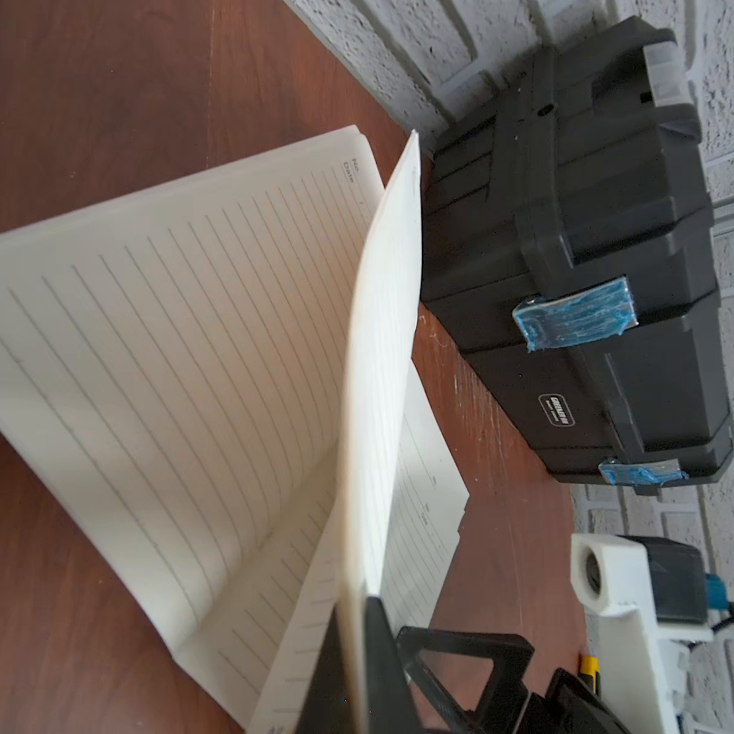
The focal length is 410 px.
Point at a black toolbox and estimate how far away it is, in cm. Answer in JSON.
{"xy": [566, 197], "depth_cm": 23.9}
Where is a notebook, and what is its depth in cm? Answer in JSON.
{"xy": [175, 334], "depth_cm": 16.4}
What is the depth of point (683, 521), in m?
0.563
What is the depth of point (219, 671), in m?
0.159
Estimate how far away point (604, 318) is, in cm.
27.1
